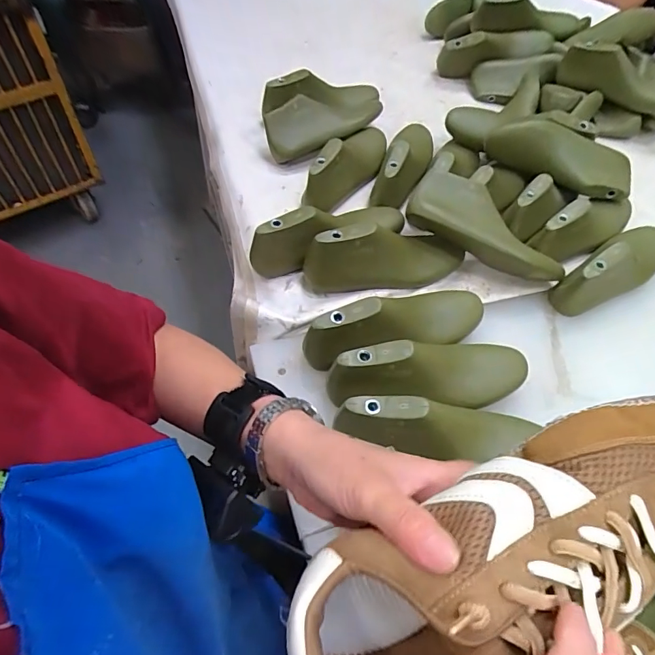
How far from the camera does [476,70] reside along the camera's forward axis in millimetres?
960

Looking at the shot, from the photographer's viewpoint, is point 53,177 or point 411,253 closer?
point 411,253

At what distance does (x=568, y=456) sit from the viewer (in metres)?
0.21

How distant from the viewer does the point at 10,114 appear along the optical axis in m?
1.27

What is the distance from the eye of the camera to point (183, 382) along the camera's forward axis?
1.077ft

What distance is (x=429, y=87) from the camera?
3.152 feet

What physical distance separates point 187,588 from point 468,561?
15.1 cm

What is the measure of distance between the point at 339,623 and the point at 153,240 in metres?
1.61

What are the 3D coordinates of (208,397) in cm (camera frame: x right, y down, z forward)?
(-8.6, 5.1, 32.0)

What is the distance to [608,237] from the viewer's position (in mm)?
717

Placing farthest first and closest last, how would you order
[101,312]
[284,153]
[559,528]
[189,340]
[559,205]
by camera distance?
[284,153]
[559,205]
[189,340]
[101,312]
[559,528]

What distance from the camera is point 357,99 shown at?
844 millimetres

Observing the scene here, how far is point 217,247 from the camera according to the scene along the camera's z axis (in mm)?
1626

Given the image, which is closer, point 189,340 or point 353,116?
point 189,340

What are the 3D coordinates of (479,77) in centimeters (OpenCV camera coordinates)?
(32.7, -53.8, 95.3)

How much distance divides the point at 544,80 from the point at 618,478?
992mm

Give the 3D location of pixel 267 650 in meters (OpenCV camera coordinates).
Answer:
(-0.057, 0.305, 0.419)

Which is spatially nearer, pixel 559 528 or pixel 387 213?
pixel 559 528

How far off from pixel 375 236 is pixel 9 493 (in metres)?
0.49

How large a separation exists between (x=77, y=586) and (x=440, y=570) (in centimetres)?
15.0

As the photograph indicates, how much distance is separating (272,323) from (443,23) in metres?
0.93

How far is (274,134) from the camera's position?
75.7 cm

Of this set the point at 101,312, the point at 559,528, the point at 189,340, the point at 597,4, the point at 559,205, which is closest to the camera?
the point at 559,528
